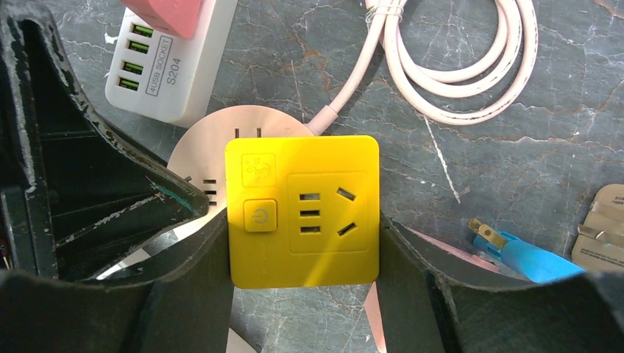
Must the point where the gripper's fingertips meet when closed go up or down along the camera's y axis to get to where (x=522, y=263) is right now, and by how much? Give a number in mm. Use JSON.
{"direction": "down", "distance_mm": 25}

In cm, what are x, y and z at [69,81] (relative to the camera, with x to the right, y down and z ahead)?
(-7.1, -2.8, 9.2)

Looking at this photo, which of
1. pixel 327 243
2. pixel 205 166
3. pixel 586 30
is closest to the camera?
pixel 327 243

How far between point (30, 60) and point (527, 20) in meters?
0.244

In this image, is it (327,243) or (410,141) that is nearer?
(327,243)

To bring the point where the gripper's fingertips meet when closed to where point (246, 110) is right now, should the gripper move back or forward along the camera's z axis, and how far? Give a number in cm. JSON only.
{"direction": "forward", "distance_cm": 2.8}

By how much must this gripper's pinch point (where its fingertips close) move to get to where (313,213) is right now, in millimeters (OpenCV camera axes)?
(3, -3, -26)

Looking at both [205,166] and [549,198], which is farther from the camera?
[549,198]

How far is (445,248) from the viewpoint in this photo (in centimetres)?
20.3

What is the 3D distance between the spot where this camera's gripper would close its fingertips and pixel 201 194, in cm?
6.1

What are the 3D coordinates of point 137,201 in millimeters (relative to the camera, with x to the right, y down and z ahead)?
(-75, 11, 138)

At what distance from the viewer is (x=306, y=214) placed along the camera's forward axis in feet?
0.404

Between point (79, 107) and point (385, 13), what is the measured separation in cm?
16.9

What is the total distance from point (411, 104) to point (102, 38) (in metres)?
0.209

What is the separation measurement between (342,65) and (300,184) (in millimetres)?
117

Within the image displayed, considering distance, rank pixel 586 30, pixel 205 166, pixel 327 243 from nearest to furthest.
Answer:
1. pixel 327 243
2. pixel 205 166
3. pixel 586 30

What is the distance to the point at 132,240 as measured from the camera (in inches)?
5.65

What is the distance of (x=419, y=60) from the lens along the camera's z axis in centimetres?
20.5

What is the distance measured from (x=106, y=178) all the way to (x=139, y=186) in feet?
0.050

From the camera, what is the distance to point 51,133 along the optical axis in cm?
9.8

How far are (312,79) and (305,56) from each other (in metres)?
0.016

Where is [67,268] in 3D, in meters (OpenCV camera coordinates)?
(-0.093, 0.035, 0.121)

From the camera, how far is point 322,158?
0.121 m

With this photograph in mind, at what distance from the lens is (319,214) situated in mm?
122

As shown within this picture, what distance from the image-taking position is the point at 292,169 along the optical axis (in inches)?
4.74

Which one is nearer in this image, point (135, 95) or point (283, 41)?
point (135, 95)

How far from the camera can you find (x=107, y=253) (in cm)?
13.4
